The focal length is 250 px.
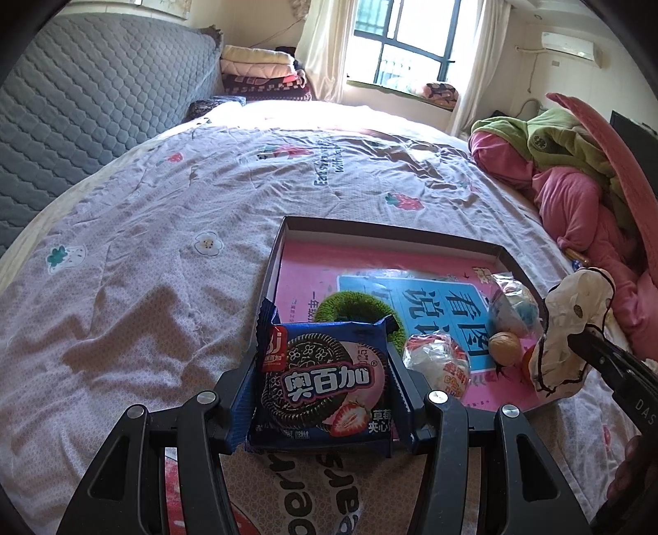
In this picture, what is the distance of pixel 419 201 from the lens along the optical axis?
419mm

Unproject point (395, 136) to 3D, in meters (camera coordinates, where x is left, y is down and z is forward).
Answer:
(-0.233, -0.484, 0.721)

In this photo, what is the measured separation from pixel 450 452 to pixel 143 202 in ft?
1.400

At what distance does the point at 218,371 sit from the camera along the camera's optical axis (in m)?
0.165

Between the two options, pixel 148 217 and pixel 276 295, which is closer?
pixel 276 295

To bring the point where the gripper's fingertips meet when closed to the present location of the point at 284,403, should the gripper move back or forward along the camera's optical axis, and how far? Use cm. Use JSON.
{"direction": "back", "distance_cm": 4.3}

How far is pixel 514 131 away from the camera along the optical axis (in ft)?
2.129

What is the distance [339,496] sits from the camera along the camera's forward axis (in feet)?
0.365

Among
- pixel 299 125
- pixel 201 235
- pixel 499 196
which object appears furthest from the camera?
pixel 299 125

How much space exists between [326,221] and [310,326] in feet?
0.641

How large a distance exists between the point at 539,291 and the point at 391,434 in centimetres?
35.5

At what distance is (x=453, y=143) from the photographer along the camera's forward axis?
942 millimetres

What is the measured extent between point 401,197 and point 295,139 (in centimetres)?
32.1

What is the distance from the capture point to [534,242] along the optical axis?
0.390 m

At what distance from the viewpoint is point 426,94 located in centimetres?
204.6

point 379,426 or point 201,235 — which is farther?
point 201,235

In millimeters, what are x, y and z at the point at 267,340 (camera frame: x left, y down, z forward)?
(24, 24, 102)

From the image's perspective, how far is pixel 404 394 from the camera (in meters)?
0.080

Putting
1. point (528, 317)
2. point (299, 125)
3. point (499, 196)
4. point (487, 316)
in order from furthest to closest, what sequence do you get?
point (299, 125) > point (499, 196) > point (487, 316) > point (528, 317)

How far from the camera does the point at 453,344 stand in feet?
0.457

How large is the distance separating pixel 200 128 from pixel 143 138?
10.76 inches

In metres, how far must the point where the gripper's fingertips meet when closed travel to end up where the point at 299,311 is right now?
0.087

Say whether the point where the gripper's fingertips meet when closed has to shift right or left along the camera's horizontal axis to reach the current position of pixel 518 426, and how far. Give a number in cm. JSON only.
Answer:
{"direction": "right", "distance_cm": 6.1}

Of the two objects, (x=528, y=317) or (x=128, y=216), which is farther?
(x=128, y=216)

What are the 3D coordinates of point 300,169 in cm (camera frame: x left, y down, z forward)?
(4.5, -20.0, 42.0)

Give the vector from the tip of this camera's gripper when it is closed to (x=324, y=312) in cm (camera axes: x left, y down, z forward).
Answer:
(0.0, -1.2, 5.8)

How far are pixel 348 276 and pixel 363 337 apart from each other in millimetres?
155
